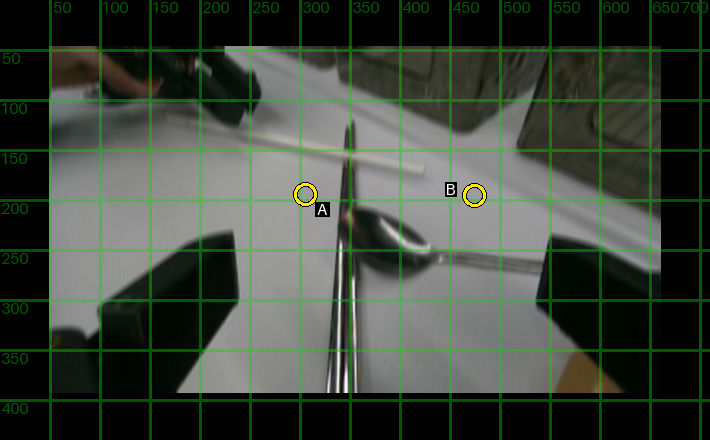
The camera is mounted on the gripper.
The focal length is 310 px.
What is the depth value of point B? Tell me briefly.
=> The z-distance from the camera to point B is 7.4 inches.
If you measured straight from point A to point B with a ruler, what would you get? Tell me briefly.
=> The distance from point A to point B is 4.1 inches.
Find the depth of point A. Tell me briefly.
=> Point A sits 8.1 inches from the camera.
